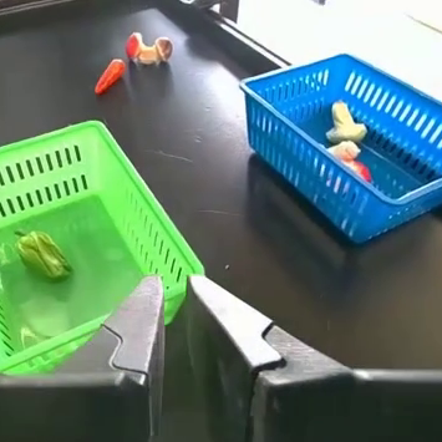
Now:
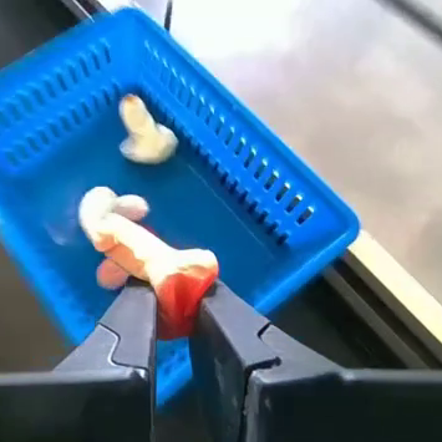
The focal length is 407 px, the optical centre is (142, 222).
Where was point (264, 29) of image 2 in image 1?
hidden
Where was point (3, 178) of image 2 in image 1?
[255, 135]
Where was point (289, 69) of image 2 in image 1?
hidden
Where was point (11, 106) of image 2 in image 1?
[273, 92]
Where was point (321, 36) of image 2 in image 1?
hidden
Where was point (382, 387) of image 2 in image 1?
on the gripper
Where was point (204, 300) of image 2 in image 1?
on the gripper
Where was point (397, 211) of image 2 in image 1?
out of view
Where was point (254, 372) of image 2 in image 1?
on the gripper
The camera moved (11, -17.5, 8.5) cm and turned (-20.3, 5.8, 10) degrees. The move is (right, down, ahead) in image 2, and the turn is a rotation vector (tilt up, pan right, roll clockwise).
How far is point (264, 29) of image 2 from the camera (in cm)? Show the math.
Same point in image 1: hidden, so can't triangulate
Depth by eye ≈ 133.2 cm
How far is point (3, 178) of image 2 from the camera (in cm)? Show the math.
Same point in image 1: (255, 135)
Lens distortion: small
With the camera's turn undone = (255, 135) rotated by (20.3, -5.8, -10) degrees = (193, -50)
Shift in y = -50 - 178 = -228 px
Pixels from centre = -50 - 222 = -272 px
Depth = (focal length * move down - pixels from centre * move ahead) / shift = (407 * (-17.5) - (-272) * 8.5) / (-228) = (-7122.5 - (-2312)) / (-228) = -4810.5 / (-228) = 21.1 cm
